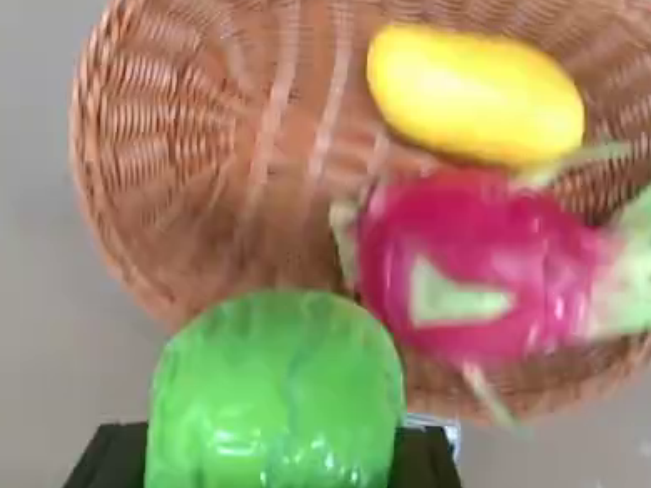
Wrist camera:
Question: Which way should the camera turn, right or left, for the yellow fruit at pixel (x=483, y=97) to leave the frame before whatever is at the centre of the current view does?
Options: right | left
Answer: left

Question: Does the part of the rough woven wicker basket at pixel (x=222, y=114) fall inside the right half of the frame?
Options: no | yes
Answer: no

Question: Sliding a ruler held flat across the picture from its top edge downward, which of the yellow fruit at pixel (x=483, y=97) or the pink dragon fruit at pixel (x=468, y=259) does the ruler reach first?
Options: the pink dragon fruit | the yellow fruit
Answer: the yellow fruit

